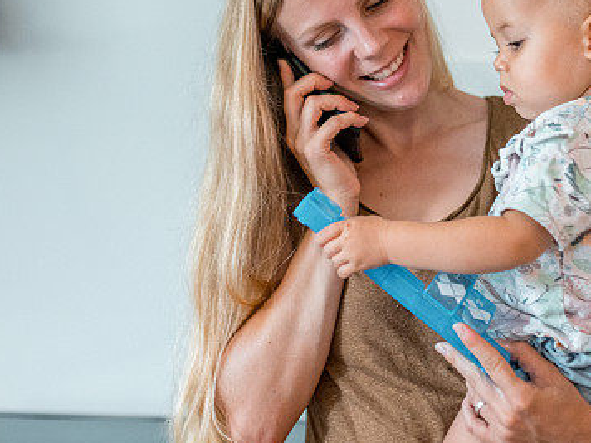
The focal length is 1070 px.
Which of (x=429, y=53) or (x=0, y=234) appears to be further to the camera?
(x=0, y=234)

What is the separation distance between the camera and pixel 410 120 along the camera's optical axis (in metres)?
1.24

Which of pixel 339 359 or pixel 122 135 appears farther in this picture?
pixel 122 135

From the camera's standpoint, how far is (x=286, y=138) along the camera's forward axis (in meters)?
1.18

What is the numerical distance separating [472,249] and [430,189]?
0.24 metres

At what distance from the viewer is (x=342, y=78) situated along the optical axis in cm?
114

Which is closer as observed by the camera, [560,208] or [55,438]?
[560,208]

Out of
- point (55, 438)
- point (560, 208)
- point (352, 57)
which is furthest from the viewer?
point (55, 438)

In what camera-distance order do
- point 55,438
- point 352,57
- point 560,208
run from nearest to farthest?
point 560,208 < point 352,57 < point 55,438

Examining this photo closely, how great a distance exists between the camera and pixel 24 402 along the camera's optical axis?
6.42 ft

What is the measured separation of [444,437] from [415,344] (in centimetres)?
10

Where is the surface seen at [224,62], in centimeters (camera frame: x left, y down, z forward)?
(8, -18, 119)

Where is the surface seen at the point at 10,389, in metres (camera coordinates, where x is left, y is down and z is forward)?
(0.51, 0.30, 1.96)

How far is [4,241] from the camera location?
1.95 meters

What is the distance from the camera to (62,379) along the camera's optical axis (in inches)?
76.8

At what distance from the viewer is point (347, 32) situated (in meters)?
1.12

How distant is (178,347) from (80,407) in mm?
459

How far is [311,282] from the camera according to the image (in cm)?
113

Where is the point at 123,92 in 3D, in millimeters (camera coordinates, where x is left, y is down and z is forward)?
(306, -232, 1919)

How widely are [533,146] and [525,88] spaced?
0.07 m

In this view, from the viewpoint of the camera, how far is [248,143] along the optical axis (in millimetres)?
1150

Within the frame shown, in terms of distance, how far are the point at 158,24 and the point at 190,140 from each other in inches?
8.4

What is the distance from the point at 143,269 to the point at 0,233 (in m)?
0.27
